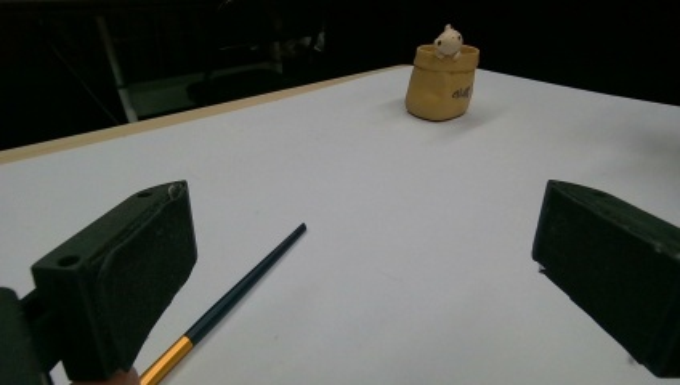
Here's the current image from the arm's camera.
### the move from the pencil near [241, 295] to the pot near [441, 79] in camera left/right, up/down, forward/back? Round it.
right: 7 inches, up: 7 inches, forward: 8 inches

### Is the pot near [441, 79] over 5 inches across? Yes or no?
no

